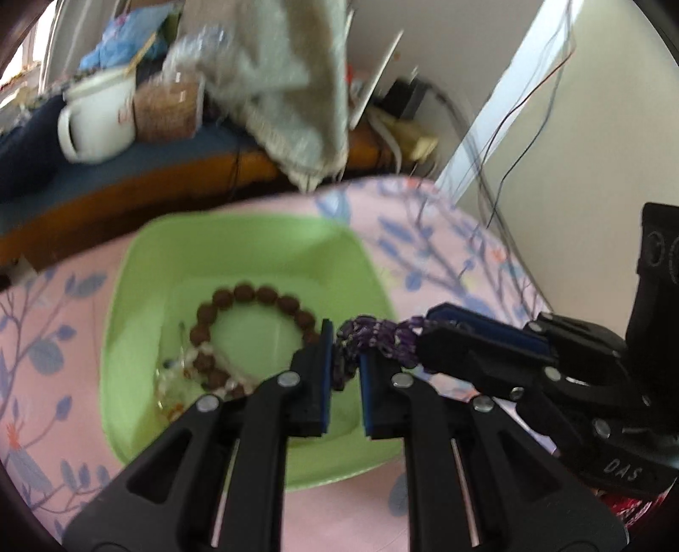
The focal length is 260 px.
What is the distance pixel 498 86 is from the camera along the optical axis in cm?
25.8

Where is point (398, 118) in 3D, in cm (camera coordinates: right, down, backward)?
(8.3, -22.6, -34.2)

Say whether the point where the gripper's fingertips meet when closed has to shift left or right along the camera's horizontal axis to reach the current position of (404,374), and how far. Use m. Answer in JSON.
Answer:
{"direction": "right", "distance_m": 0.020}

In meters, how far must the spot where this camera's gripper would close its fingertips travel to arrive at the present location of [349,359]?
0.032

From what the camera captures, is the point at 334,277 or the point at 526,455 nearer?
the point at 526,455

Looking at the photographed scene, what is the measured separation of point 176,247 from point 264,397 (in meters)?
0.147

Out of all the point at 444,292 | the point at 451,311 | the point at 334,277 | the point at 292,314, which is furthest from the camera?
the point at 444,292

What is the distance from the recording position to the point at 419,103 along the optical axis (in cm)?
33.2

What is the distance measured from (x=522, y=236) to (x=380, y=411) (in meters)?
0.488

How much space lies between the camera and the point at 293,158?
0.255 m

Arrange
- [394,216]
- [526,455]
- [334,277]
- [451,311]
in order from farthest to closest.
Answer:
[394,216] → [334,277] → [451,311] → [526,455]

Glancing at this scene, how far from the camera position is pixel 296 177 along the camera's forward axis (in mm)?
271

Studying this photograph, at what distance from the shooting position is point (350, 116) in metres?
0.333

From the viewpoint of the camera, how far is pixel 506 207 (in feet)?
1.395

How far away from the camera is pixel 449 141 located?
0.351m

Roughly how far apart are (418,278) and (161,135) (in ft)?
1.032

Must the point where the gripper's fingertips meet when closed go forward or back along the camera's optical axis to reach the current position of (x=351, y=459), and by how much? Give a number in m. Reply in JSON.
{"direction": "back", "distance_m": 0.024}

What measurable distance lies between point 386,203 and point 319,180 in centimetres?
9.1

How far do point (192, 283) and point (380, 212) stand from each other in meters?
0.222

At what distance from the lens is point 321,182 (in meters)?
0.305

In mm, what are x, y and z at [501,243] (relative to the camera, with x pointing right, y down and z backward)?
(265, -42, -381)

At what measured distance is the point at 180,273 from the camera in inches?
6.78

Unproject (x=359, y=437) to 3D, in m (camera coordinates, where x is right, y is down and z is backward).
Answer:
(0.009, 0.103, -0.136)

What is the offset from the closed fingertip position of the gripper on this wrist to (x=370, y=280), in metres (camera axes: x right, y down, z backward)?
(0.019, -0.026, -0.049)

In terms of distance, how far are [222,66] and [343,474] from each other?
13.39 inches

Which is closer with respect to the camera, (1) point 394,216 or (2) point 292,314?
(2) point 292,314

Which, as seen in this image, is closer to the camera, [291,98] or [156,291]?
[156,291]
